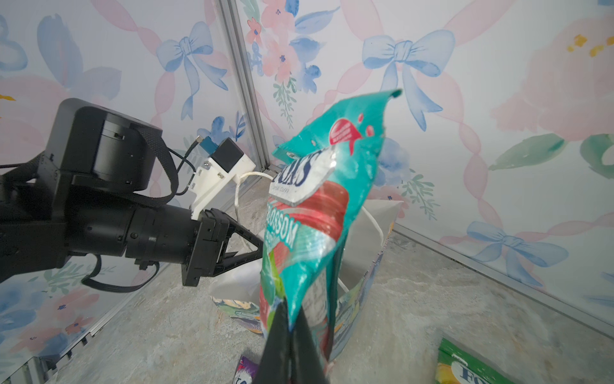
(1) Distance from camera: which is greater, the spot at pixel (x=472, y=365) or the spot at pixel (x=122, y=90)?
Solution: It would be the spot at pixel (x=122, y=90).
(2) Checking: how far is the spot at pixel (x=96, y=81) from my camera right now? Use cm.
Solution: Looks like 38.3 cm.
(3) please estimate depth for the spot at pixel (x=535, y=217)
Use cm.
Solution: Its depth is about 38.5 cm.
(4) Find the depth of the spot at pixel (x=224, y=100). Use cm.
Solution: Looks like 61.2 cm.
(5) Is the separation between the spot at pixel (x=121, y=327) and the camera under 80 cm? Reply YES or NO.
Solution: YES
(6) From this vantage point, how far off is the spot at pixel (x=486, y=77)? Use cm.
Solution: 32.2 cm.
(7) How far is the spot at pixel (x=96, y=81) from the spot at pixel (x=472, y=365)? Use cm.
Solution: Around 80.2 cm.
